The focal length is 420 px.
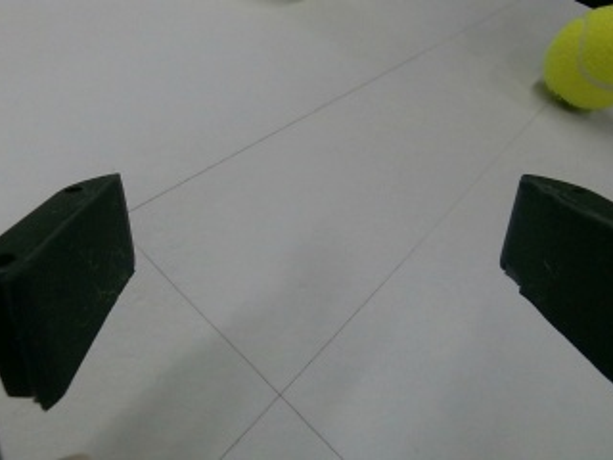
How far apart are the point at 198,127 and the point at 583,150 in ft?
0.823

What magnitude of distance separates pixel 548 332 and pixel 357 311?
8.6 centimetres

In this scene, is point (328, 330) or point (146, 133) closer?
point (328, 330)

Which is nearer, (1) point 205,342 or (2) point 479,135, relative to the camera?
(1) point 205,342

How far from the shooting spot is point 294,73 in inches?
10.04

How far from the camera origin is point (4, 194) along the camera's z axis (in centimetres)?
15.3

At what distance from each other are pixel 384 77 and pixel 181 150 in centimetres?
15.5

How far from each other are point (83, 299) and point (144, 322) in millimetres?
76

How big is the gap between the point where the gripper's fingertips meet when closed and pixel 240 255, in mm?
64

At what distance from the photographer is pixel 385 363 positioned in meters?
0.152

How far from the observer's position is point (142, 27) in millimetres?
245

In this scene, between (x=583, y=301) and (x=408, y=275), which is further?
(x=408, y=275)

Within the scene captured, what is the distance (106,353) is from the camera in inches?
5.05

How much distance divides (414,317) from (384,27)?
24.9cm

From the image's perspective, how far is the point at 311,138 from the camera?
8.67 inches

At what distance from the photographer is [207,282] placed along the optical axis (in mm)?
153

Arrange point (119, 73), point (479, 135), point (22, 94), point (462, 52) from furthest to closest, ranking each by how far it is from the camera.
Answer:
point (462, 52)
point (479, 135)
point (119, 73)
point (22, 94)

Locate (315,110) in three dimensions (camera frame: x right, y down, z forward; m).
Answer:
(0.005, -0.068, 0.237)

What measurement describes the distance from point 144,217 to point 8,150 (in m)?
0.065

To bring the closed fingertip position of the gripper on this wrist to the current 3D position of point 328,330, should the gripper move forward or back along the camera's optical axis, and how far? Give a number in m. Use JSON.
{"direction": "forward", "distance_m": 0.046}

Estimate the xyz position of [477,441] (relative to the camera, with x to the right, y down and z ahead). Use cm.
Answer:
(5.8, 7.2, 14.2)

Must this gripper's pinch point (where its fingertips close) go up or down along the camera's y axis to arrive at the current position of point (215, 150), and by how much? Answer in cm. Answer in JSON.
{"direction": "up", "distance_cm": 3.3}

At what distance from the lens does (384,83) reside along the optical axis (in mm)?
274

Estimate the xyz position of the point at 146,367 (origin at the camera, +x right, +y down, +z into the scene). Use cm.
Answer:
(-5.1, 4.3, 12.9)

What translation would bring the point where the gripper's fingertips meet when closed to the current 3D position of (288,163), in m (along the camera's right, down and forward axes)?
(-0.010, -0.028, 0.097)

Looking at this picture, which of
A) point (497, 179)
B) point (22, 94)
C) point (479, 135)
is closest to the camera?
point (22, 94)

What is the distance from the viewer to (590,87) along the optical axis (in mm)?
283
